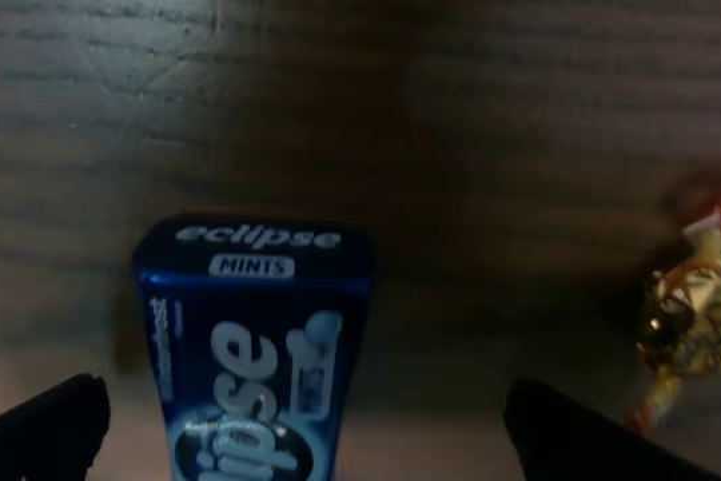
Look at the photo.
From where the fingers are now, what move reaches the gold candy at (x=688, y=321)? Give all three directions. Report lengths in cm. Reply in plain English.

That's 6.9 centimetres to the right, 2.4 centimetres up and 0.8 centimetres back.

